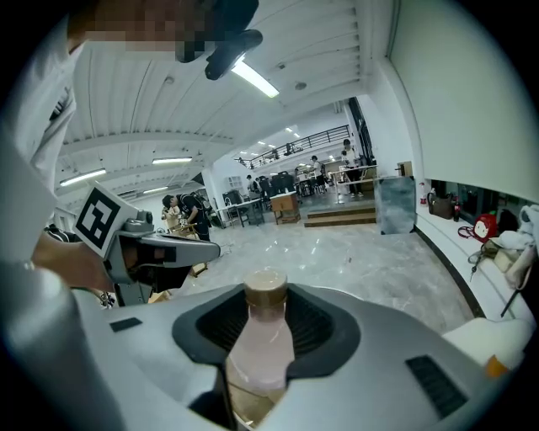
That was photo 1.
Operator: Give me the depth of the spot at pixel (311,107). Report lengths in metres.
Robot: 2.22 meters
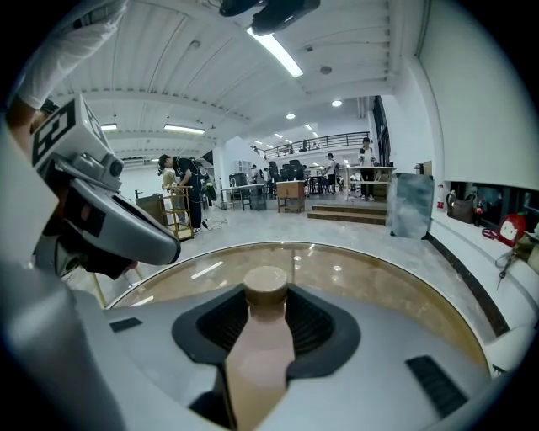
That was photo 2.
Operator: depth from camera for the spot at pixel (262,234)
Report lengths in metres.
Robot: 1.74 meters
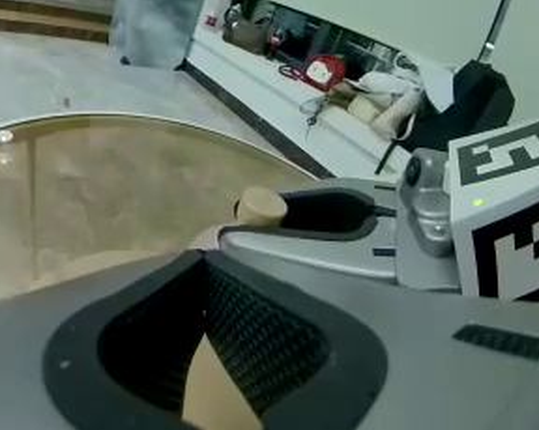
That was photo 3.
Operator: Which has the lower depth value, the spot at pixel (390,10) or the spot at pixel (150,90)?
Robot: The spot at pixel (390,10)
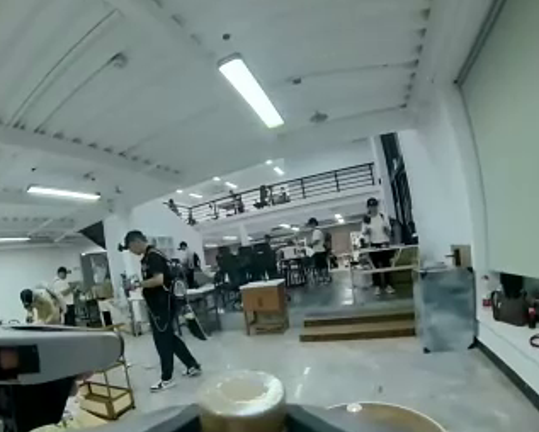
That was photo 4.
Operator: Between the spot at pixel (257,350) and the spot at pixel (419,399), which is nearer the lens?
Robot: The spot at pixel (419,399)
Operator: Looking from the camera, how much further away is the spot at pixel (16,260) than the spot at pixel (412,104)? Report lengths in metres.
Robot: 0.64 meters
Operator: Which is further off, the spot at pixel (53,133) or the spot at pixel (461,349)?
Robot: The spot at pixel (53,133)
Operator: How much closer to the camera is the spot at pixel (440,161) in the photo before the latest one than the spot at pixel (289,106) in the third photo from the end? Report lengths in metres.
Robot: 2.35 meters
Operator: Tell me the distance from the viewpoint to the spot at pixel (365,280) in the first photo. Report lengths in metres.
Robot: 0.93 meters
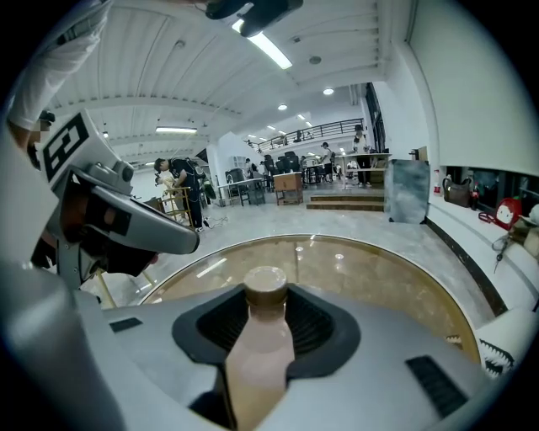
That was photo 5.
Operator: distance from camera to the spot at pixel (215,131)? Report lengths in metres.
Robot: 3.58 meters
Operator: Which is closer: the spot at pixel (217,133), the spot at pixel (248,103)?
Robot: The spot at pixel (248,103)
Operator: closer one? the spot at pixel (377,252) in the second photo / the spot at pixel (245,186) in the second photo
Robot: The spot at pixel (377,252) in the second photo
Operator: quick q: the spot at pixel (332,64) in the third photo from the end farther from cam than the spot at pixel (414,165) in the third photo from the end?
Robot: Yes
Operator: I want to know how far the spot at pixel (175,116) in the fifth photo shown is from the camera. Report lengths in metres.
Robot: 2.23 meters
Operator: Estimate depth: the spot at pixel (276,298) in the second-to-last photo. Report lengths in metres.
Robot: 3.33 meters
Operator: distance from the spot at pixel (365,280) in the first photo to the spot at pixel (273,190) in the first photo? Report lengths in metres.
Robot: 3.38 meters
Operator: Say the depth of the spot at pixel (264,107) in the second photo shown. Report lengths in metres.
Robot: 2.67 meters
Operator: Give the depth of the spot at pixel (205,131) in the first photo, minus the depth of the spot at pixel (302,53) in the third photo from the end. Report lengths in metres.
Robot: 0.89 meters
